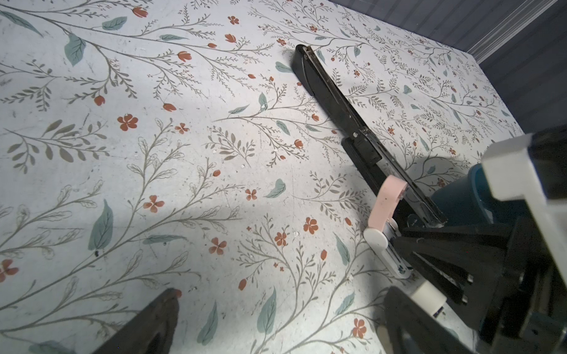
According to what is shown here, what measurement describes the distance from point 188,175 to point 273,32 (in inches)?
10.24

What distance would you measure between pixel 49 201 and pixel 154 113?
10.3 centimetres

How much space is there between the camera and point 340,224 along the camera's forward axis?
0.23 metres

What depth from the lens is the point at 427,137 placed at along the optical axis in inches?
14.30

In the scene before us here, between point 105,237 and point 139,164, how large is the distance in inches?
2.34

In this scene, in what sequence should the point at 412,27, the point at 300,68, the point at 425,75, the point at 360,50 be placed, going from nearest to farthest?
the point at 300,68 → the point at 360,50 → the point at 425,75 → the point at 412,27

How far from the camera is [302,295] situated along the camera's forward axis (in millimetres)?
186

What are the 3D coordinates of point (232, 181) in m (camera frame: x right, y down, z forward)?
(-0.050, 0.005, 0.205)

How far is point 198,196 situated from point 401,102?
0.38 metres

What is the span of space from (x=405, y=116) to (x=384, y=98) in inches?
1.86

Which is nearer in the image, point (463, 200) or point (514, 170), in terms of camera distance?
point (514, 170)

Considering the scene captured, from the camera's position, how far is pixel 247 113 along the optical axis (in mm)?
246

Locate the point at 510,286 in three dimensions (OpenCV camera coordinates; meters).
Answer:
(0.147, 0.066, 0.137)

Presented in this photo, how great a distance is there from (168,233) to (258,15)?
0.33 metres

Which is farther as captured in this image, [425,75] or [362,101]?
[425,75]

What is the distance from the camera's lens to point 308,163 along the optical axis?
0.818ft

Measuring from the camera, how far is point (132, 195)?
0.557 feet

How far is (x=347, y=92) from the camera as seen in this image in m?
0.34

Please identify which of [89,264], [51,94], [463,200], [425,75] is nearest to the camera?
[89,264]

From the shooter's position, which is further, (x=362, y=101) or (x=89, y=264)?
(x=362, y=101)

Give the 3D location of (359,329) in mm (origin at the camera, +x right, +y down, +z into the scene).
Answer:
(69, 131, 191)

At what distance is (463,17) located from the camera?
1.884 ft

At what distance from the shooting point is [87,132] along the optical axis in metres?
0.18
